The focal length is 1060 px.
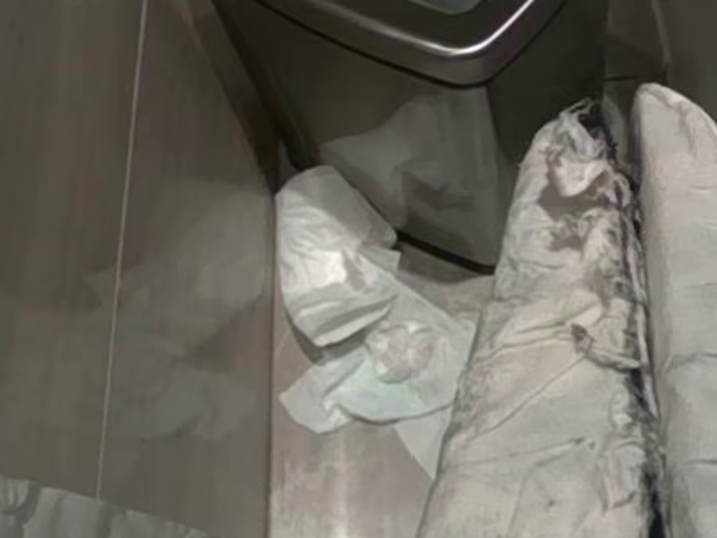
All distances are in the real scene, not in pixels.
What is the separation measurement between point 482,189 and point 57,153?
278 millimetres

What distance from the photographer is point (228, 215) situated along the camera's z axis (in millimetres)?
748

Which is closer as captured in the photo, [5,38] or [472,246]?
[5,38]

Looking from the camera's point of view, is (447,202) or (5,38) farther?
(447,202)

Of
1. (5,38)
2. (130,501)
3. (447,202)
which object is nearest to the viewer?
(5,38)

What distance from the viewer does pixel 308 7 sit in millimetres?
580

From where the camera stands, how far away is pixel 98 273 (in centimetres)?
54.2

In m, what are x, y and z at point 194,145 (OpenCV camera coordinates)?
(-0.100, -0.078, 0.690)

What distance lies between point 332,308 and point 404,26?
0.279 meters

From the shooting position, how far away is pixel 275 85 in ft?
2.316

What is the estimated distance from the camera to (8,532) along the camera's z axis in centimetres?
22.5

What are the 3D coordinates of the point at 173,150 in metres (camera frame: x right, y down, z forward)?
(-0.107, -0.071, 0.656)

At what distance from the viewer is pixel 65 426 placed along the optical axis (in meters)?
0.499

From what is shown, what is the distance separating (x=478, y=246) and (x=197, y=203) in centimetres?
20.9

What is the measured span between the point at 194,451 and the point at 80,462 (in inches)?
5.77

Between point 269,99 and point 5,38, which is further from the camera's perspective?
point 269,99

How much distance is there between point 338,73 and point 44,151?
19.4cm

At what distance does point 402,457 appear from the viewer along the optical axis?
785 millimetres

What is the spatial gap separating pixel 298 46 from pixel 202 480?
0.261 metres

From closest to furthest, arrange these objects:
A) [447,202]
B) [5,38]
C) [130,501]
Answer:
[5,38]
[130,501]
[447,202]

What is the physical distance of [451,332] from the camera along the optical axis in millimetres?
794

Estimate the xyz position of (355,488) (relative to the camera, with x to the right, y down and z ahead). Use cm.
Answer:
(0.1, 15.5, 78.4)

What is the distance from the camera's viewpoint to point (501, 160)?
654mm
